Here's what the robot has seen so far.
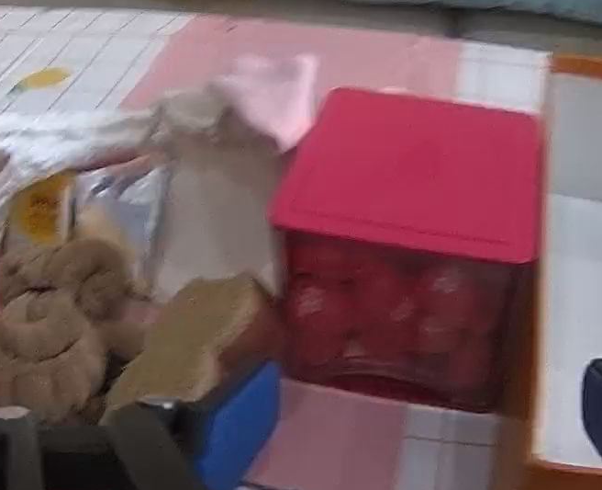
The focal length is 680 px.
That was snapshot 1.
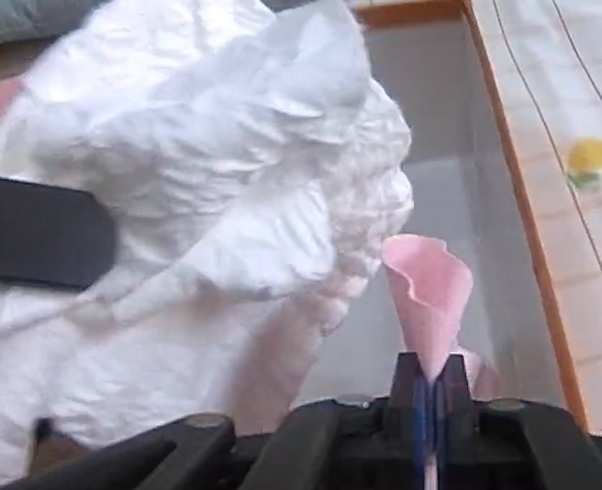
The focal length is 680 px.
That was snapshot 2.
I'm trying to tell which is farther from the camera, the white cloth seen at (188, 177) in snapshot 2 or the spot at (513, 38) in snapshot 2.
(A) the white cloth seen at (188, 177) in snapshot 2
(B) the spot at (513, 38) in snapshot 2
(B)
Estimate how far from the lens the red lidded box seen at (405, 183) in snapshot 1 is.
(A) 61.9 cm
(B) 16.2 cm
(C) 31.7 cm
(C)
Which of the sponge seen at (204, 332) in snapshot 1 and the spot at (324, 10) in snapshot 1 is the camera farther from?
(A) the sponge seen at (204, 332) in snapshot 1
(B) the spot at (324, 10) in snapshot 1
(B)
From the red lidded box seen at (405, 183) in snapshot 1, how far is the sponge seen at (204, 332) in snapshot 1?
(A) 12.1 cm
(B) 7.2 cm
(A)
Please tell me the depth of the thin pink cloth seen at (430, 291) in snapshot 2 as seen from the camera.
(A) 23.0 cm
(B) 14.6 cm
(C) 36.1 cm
(B)
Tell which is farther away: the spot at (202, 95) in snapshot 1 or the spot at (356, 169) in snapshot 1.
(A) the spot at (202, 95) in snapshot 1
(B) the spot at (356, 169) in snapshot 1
(A)
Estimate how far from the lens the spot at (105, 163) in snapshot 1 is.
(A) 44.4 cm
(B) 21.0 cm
(A)
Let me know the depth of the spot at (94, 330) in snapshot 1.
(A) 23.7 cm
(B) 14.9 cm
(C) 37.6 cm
(C)
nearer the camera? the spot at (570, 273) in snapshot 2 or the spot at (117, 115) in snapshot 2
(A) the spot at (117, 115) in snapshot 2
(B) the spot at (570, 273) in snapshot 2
(A)
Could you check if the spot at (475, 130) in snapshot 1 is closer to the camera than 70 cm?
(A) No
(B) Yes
(B)
